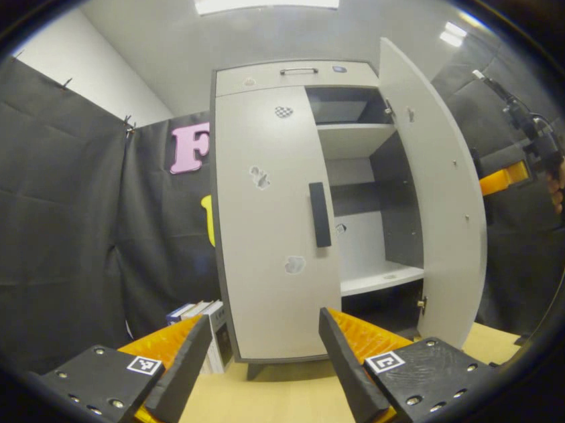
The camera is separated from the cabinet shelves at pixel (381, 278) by 20.4 inches.
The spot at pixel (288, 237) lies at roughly 17.9 inches from the camera.
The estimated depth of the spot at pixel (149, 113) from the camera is 70.4 inches.
